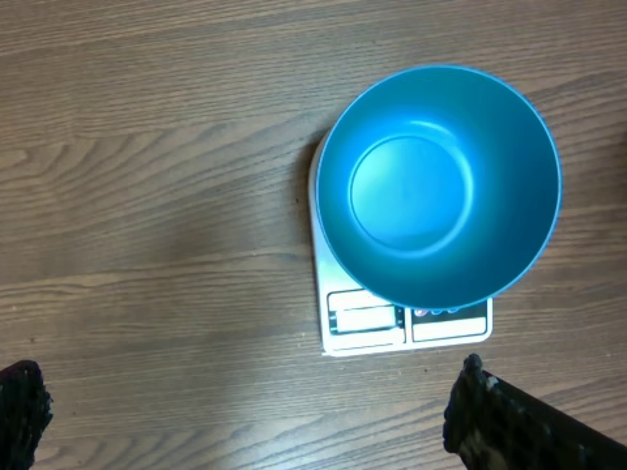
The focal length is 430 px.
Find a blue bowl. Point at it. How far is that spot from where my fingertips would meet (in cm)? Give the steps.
Where the fingertips would meet: pixel (251, 386), depth ≈ 9.5 cm
Blue bowl: pixel (440, 169), depth ≈ 35.6 cm
Ahead = object depth − fingertip depth = 35.6 − 9.5 = 26.1 cm
Right of the fingertips ≈ 15.7 cm
Down from the fingertips ≈ -9.0 cm
Straight-line distance = √(ahead² + right² + down²) = √(26.1² + 15.7² + (-9.0)²) = 31.8 cm
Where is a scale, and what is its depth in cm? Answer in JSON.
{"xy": [367, 327], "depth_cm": 38.0}
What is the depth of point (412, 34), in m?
0.38
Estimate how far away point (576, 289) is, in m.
0.39
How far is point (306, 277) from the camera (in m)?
0.39
